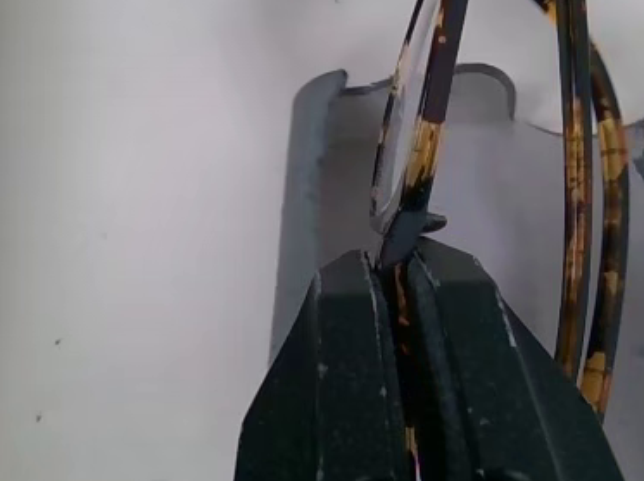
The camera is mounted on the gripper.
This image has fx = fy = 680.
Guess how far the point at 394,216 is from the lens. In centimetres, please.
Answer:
8.7 cm
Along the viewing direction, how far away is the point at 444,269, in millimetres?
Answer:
80 mm
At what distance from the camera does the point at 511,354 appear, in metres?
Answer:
0.068 m
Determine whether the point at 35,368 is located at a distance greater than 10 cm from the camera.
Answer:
yes
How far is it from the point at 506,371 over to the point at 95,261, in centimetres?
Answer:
15.4 cm
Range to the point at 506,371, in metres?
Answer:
0.066 m
